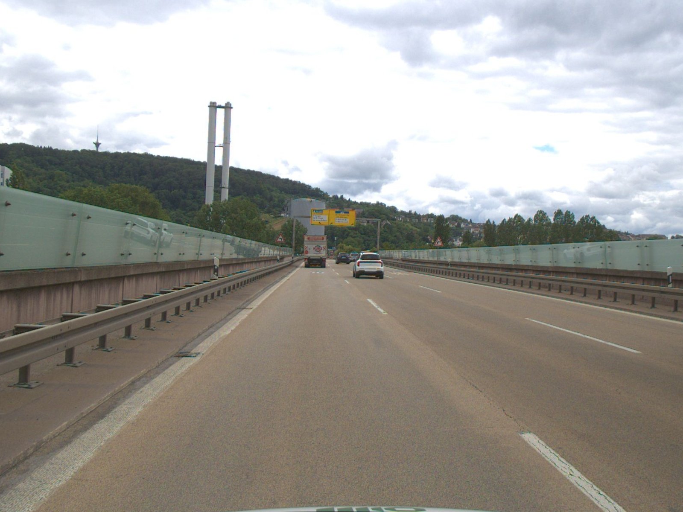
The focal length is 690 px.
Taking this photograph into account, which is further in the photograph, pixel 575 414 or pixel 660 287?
pixel 660 287

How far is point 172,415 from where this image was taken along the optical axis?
6.51m

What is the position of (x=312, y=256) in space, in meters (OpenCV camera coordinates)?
(-3.20, 0.05, 76.07)

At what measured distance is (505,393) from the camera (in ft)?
25.5

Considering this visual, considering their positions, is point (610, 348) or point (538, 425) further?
point (610, 348)

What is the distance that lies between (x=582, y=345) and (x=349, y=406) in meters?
6.79

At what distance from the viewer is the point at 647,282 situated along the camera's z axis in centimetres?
2354

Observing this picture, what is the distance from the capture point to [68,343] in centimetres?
725

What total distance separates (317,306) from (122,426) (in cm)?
1481

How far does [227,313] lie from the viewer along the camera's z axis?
17.1 meters

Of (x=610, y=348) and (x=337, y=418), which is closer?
(x=337, y=418)

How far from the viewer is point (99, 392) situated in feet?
23.6

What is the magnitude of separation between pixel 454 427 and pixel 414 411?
69 centimetres

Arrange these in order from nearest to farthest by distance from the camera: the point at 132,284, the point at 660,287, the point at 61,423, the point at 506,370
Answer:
the point at 61,423, the point at 506,370, the point at 132,284, the point at 660,287

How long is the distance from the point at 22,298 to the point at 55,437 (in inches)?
167

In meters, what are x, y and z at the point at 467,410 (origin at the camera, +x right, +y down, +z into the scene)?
(1.27, 1.48, 6.94)

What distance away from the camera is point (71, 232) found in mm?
10804

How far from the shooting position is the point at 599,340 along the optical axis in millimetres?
13132

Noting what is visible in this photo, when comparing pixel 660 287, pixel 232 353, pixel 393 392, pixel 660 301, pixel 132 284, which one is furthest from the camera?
pixel 660 301

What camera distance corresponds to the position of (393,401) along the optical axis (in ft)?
24.0

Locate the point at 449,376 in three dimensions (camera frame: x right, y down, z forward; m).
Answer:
(1.40, 1.48, 8.93)

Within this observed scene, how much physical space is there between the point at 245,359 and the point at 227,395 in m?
2.56

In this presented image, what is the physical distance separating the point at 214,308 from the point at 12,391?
11.2 metres
